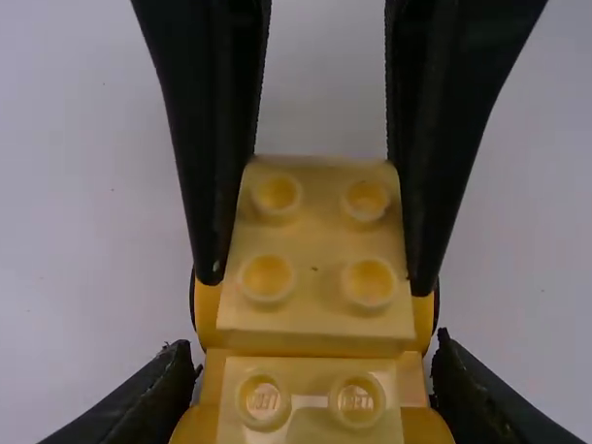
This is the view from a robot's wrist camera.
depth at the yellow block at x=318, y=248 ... 0.07 m
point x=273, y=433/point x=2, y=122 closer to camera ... point x=273, y=433
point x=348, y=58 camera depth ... 0.18 m
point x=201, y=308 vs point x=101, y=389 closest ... point x=201, y=308
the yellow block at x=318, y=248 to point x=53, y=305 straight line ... 0.10 m
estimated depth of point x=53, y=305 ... 0.12 m
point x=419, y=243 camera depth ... 0.06 m
